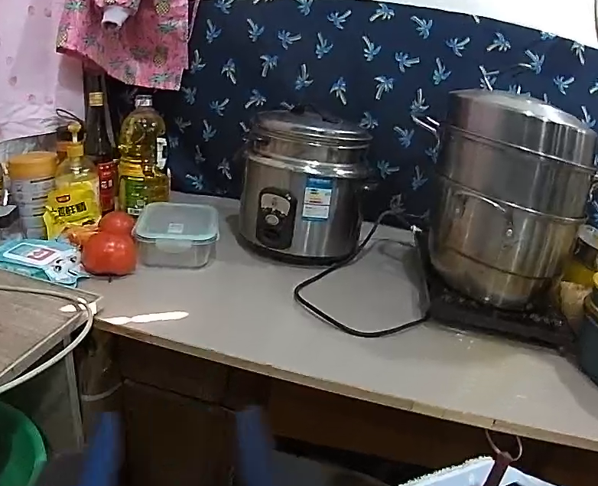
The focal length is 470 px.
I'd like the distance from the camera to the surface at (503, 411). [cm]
55.7 centimetres.
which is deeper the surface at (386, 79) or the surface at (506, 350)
the surface at (386, 79)
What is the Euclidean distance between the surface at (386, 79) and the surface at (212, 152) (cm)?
They're about 48.1 centimetres apart.
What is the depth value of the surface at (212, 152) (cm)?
Roughly 119.2 centimetres.
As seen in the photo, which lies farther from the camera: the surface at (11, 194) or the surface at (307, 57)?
Looks like the surface at (307, 57).
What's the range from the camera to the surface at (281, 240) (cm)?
Roughly 85.6 centimetres from the viewpoint.
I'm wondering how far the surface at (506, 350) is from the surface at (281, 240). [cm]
It's about 44.1 centimetres.
